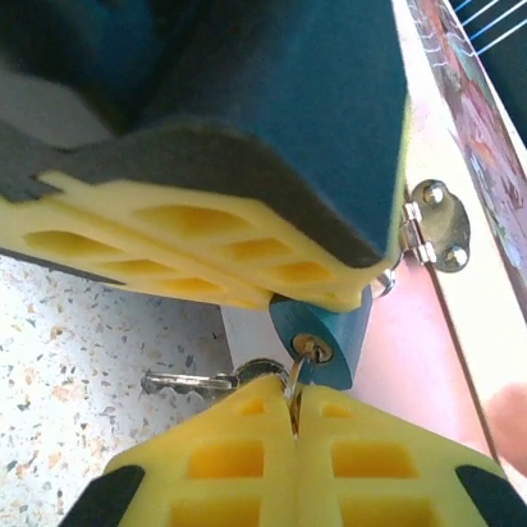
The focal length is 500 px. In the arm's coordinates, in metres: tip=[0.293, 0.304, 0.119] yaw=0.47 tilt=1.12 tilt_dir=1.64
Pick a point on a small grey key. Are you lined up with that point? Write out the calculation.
Small grey key: at (296, 384)
Where the gripper would land if it went straight down: (96, 453)
Offset right in the picture ≈ -0.004 m
Offset up in the picture ≈ 0.004 m
Picture right, in the arm's axes = (cos(yaw), sin(yaw)) = (cos(0.47), sin(0.47)) = (0.892, 0.453)
Picture up, in the arm's axes = (-sin(yaw), cos(yaw)) = (-0.453, 0.892)
Move = offset right × picture right + offset up × picture up = -0.004 × (0.892, 0.453) + 0.004 × (-0.453, 0.892) = (-0.005, 0.002) m
New position = tip + move = (0.293, 0.304) + (-0.005, 0.002) = (0.288, 0.306) m
Length of the move = √((-0.005)² + 0.002²) = 0.005 m
Lined up (within 0.02 m)? 0.005 < 0.02, so yes
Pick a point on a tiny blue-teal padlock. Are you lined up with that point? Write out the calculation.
Tiny blue-teal padlock: at (324, 329)
Where the gripper would land if it went straight down: (96, 453)
Offset right in the picture ≈ -0.001 m
Offset up in the picture ≈ 0.013 m
Picture right, in the arm's axes = (cos(yaw), sin(yaw)) = (cos(0.47), sin(0.47)) = (0.892, 0.453)
Picture up, in the arm's axes = (-sin(yaw), cos(yaw)) = (-0.453, 0.892)
Move = offset right × picture right + offset up × picture up = -0.001 × (0.892, 0.453) + 0.013 × (-0.453, 0.892) = (-0.007, 0.011) m
New position = tip + move = (0.293, 0.304) + (-0.007, 0.011) = (0.286, 0.315) m
Length of the move = √((-0.007)² + 0.011²) = 0.013 m
Lined up (within 0.02 m)? 0.013 < 0.02, so yes
